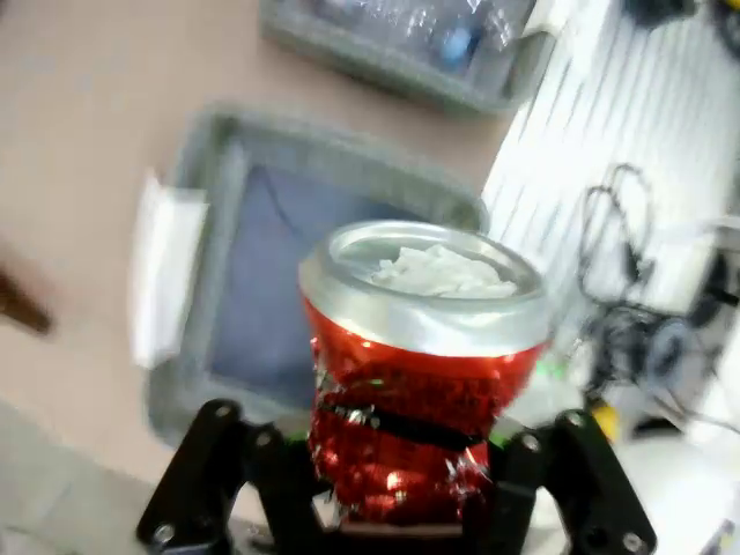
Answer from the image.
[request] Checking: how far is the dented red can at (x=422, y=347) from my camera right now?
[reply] approx. 9.0 centimeters
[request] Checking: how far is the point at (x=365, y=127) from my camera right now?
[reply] approx. 35.6 centimeters
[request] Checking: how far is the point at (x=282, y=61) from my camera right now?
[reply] approx. 33.3 centimeters
